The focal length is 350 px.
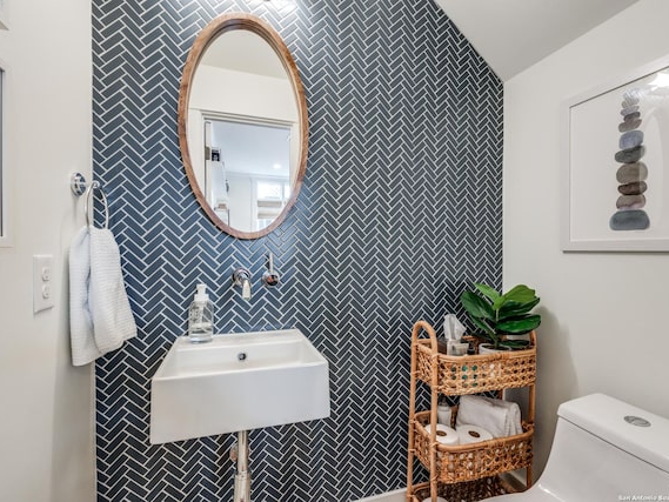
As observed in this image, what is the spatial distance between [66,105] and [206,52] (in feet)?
1.78

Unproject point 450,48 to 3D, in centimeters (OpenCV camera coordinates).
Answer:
(56, -98, 165)

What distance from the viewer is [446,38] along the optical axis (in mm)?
1645

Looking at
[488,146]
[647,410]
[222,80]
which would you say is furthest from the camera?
[488,146]

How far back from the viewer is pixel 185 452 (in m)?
1.31

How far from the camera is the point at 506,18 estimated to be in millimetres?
1481

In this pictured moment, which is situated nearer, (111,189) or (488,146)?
(111,189)

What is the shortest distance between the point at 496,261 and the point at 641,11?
1076mm

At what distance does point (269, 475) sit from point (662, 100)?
6.36 ft

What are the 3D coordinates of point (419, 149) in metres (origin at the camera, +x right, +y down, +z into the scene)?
(0.40, -0.47, 1.60)

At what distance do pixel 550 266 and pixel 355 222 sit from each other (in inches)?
34.4

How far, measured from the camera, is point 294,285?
1.44m

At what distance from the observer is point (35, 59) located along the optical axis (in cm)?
88

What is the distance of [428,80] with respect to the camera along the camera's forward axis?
5.30 ft

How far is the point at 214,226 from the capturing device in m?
1.35

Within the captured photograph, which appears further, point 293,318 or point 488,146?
point 488,146

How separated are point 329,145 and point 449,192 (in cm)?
63

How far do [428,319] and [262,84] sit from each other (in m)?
1.26

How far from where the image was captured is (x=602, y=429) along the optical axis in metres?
0.99

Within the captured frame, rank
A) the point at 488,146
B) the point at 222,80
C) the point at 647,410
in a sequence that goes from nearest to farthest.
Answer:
the point at 647,410, the point at 222,80, the point at 488,146

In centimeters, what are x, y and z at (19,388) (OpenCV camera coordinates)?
(-72, 31, 81)

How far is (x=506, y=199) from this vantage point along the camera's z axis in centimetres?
173

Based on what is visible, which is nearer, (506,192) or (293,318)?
(293,318)
